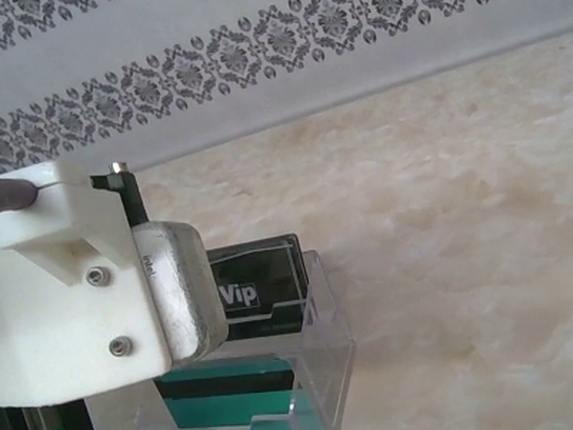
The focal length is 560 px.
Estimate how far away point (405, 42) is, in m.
0.579
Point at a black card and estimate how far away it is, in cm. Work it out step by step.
Location: (260, 276)
Endpoints: (252, 241), (271, 335)
Apparent size = √((271 - 252)² + (335 - 241)²) = 96 px
Real size ≈ 5.7 cm
Distance = focal length · real size / apparent size = 560 · 5.7 / 96 = 33.2 cm
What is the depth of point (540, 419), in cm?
27.5
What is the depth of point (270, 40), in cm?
59.2
